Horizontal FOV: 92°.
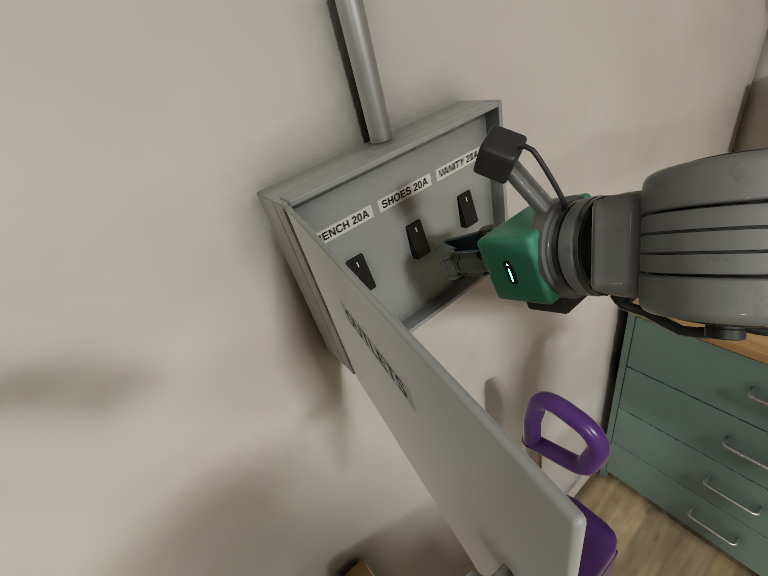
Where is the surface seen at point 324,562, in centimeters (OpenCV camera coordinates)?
(-9.5, 43.8, 59.2)

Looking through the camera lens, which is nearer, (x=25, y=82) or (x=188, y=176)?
(x=25, y=82)

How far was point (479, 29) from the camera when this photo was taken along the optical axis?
0.41 metres

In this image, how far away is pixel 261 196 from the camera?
319mm

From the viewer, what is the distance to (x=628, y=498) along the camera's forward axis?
134.4cm

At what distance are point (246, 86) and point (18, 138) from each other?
15.1 centimetres

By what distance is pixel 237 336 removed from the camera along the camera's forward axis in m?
0.37

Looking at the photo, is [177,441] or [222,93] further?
[177,441]

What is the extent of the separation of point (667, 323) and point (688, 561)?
4.958ft

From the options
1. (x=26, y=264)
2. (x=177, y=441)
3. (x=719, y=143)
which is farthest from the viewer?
(x=719, y=143)

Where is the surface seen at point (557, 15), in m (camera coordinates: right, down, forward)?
(0.221, -0.347, 0.473)

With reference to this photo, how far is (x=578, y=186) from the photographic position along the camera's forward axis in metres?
0.65

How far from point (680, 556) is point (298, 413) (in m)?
1.46

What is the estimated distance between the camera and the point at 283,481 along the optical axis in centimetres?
47.4

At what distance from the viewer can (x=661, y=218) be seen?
0.18m

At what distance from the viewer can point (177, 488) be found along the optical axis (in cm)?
38.6

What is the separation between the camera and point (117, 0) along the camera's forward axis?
236 mm

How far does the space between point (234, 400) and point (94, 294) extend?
0.17 metres

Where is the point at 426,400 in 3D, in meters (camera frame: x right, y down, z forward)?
(0.017, 0.045, 0.147)

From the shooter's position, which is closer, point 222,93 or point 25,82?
point 25,82

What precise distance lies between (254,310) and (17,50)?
0.778 ft

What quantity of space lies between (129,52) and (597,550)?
101.4 centimetres

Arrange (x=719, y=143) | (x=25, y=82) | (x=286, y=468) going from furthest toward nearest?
(x=719, y=143) > (x=286, y=468) > (x=25, y=82)
